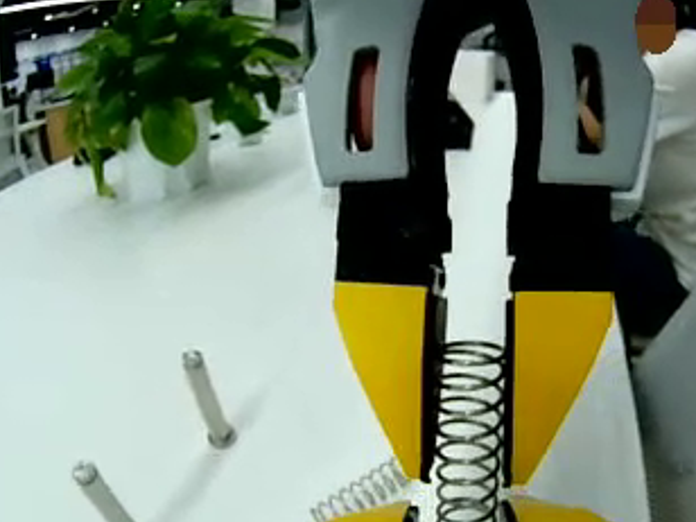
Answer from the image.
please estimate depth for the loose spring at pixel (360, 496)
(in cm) 21.1 cm
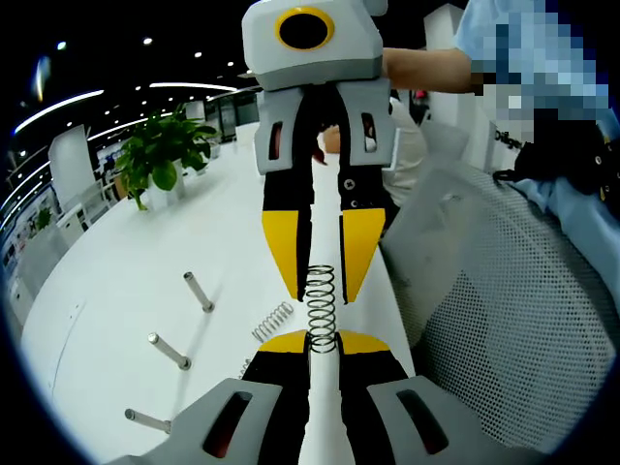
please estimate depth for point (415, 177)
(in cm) 82.1 cm
